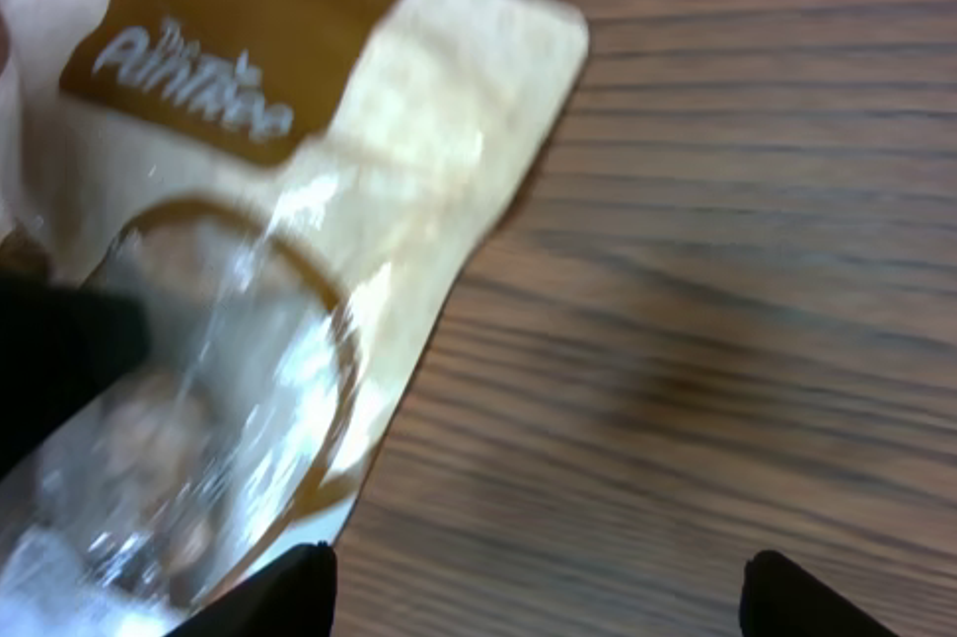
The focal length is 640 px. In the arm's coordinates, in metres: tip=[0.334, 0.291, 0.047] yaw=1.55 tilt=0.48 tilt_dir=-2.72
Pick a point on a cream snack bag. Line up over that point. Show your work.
Cream snack bag: pixel (261, 150)
Spot straight below the gripper: (593, 498)
Gap right in the image: about -0.082 m
Gap up in the image: about 0.081 m
Image right, in the arm's axes = (cos(yaw), sin(yaw)) = (cos(1.55), sin(1.55)) = (0.021, 1.000)
Image up, in the arm's axes = (-sin(yaw), cos(yaw)) = (-1.000, 0.021)
Move = gap right * image right + gap up * image up = -0.082 * (0.021, 1.000) + 0.081 * (-1.000, 0.021) = (-0.083, -0.080) m
Target = tip + move = (0.334, 0.291) + (-0.083, -0.080) = (0.251, 0.211) m
Length of the move = sqrt((-0.083)^2 + (-0.080)^2) = 0.115 m
Already lined up (within 0.02 m)? 0.115 >= 0.02, so no
